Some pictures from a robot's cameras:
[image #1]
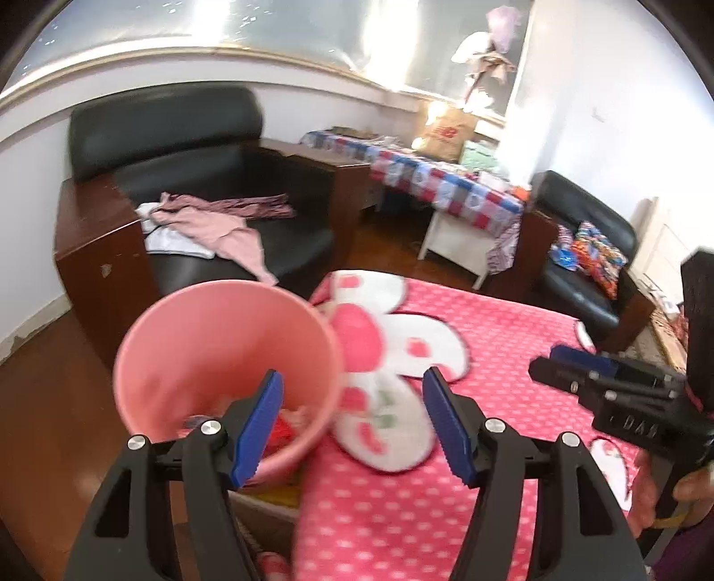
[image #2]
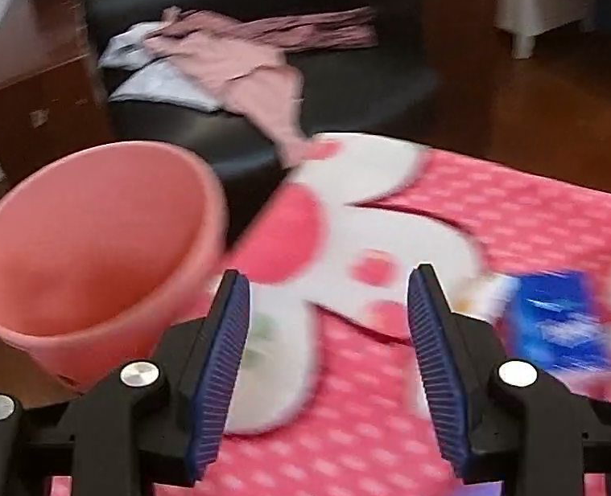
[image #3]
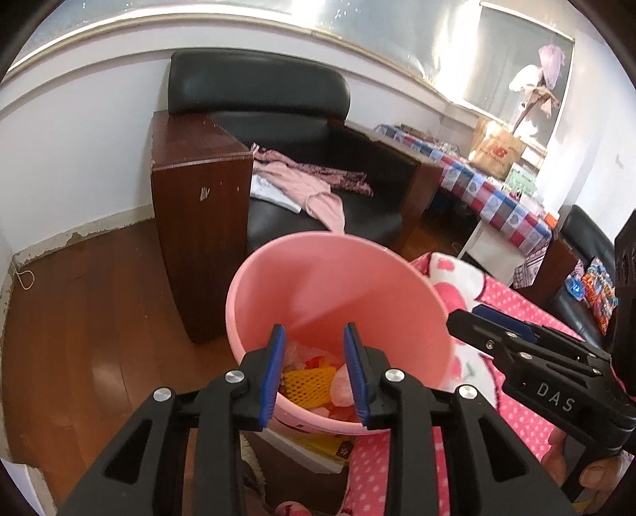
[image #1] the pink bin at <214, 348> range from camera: 33 centimetres
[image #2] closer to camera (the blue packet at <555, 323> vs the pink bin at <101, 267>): the blue packet
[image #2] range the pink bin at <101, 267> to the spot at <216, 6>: 74 centimetres
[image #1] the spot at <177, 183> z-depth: 71 centimetres
